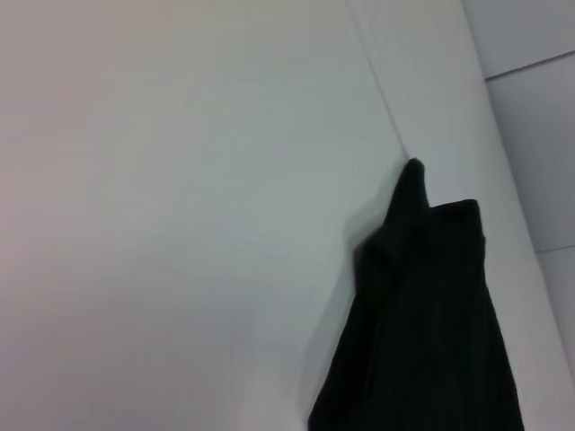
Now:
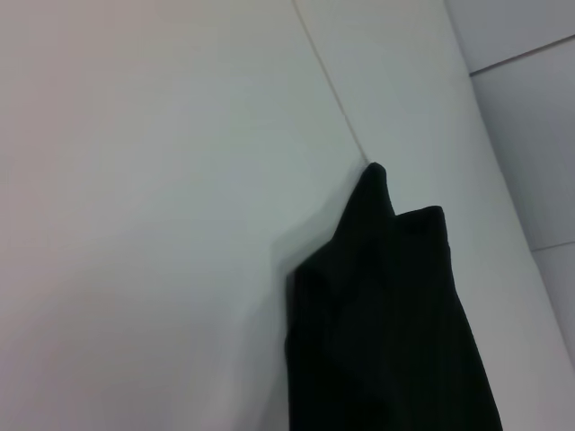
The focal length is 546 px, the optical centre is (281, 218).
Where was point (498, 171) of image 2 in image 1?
[507, 174]
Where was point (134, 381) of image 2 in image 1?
[260, 321]
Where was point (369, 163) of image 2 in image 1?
[410, 159]
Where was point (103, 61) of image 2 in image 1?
[232, 61]
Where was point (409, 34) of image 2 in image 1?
[437, 40]
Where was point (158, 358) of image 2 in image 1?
[273, 306]
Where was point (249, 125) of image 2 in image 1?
[324, 119]
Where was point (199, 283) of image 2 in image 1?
[296, 249]
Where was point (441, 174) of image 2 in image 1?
[462, 173]
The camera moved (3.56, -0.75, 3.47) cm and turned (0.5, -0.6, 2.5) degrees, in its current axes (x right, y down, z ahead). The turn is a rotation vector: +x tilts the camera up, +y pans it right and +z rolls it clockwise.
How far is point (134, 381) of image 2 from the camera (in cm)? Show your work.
Match in image 1: (260, 321)
Lens distortion: small
Corrected for the turn = (260, 321) rotated by (-0.5, 0.6, -2.5) degrees = (270, 327)
Parallax in x = 270 - 134 = 136 px
Pixels from centre = 270 - 281 = -11 px
Depth = (focal length × move right - pixels from centre × move ahead) / parallax = (546 × 3.56 - (-11) × 3.47) / 136 = (1943.76 - (-38.17)) / 136 = 1981.93 / 136 = 14.6 cm
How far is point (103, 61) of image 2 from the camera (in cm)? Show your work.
Match in image 1: (232, 61)
Lens distortion: small
Corrected for the turn = (232, 61) rotated by (-0.5, 0.6, -2.5) degrees = (231, 68)
Parallax in x = 231 - 103 = 128 px
Pixels from centre = 231 - 281 = -50 px
Depth = (focal length × move right - pixels from centre × move ahead) / parallax = (546 × 3.56 - (-50) × 3.47) / 128 = (1943.76 - (-173.5)) / 128 = 2117.26 / 128 = 16.5 cm
